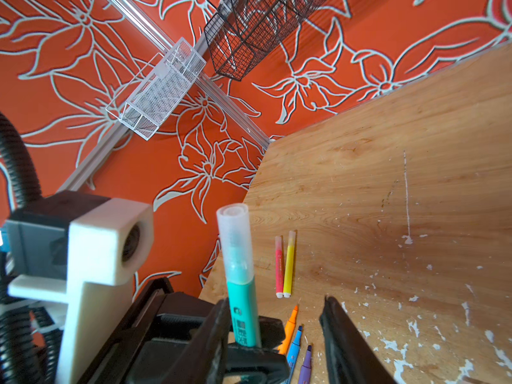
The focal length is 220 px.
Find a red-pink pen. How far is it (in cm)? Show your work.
Location: (278, 266)
Edges: (279, 236), (279, 298)
Span in the image = 298 - 236 = 62 px
True span ≈ 13.5 cm
Distance = focal length × true span / span in the image = 220 × 13.5 / 62 = 47.9 cm
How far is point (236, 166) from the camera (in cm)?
85.1
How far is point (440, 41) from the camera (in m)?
0.447
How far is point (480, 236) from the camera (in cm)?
26.9
